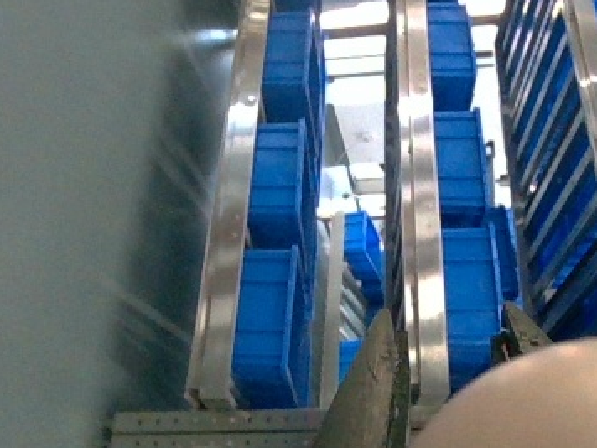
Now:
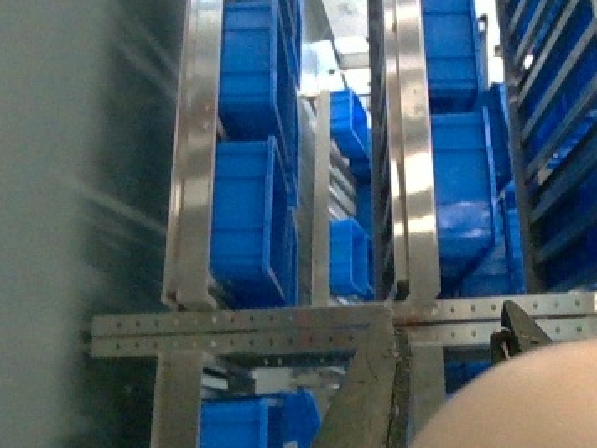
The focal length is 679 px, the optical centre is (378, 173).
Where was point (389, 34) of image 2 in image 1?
[405, 161]
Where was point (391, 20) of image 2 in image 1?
[407, 149]
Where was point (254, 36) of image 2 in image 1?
[282, 154]
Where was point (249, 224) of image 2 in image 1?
[270, 326]
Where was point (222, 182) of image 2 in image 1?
[247, 285]
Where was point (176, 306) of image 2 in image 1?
[197, 404]
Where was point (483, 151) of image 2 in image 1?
[490, 263]
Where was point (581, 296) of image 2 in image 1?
hidden
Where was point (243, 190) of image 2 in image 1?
[267, 294]
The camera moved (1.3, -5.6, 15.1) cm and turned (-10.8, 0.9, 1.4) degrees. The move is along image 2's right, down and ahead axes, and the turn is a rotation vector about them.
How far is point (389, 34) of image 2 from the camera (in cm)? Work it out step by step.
In image 1: (405, 161)
Lens distortion: small
Corrected for the turn = (405, 161) rotated by (10.8, -0.9, -1.4) degrees = (393, 30)
Shift in x = 393 - 389 = 4 px, too small to triangulate
Depth ~ 176.4 cm
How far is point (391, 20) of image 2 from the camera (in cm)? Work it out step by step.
In image 1: (407, 149)
Lens distortion: small
Corrected for the turn = (407, 149) rotated by (10.8, -0.9, -1.4) degrees = (395, 18)
Shift in x = 395 - 391 = 4 px, too small to triangulate
Depth ~ 178.1 cm
